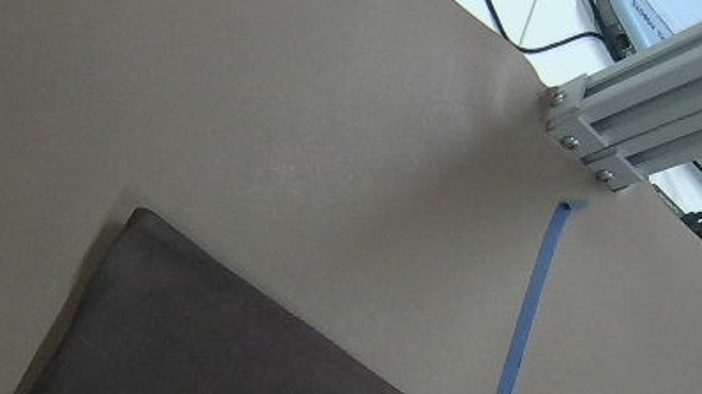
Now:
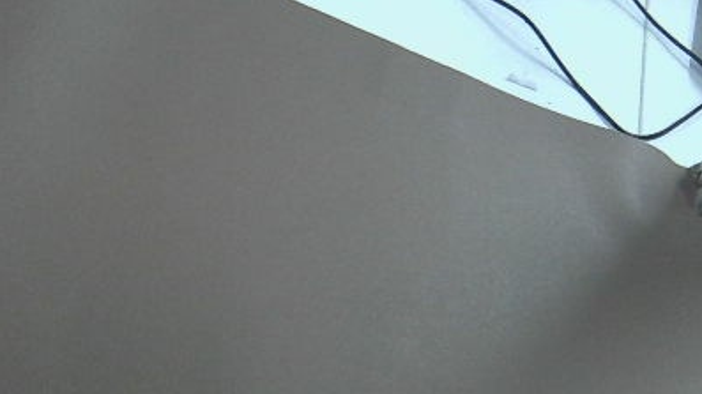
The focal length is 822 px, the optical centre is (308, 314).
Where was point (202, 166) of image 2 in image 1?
out of view
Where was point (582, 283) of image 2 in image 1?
[438, 159]
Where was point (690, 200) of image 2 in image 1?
[542, 115]
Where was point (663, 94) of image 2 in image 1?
[550, 16]
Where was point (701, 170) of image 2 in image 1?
[558, 92]
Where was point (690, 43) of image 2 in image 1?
out of view
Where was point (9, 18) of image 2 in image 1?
out of view
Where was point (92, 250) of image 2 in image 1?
[21, 1]
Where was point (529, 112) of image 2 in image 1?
out of view
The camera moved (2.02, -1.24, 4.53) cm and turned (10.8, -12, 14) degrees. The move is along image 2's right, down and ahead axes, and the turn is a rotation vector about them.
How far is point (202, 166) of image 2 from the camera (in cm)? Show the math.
In image 1: out of view, so can't triangulate
Estimated depth ~ 33.2 cm
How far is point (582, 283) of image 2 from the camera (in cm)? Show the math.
In image 1: (438, 159)
Lens distortion: small
Without the rotation = (438, 159) rotated by (-10.8, 12, -14) degrees = (592, 262)
Parallax in y = 262 - 283 = -21 px
Pixels from centre = 262 - 314 = -52 px
Depth = (focal length * move down - pixels from centre * move ahead) / parallax = (822 * (-1.24) - (-52) * 4.53) / (-21) = (-1019.28 - (-235.56)) / (-21) = -783.72 / (-21) = 37.3 cm
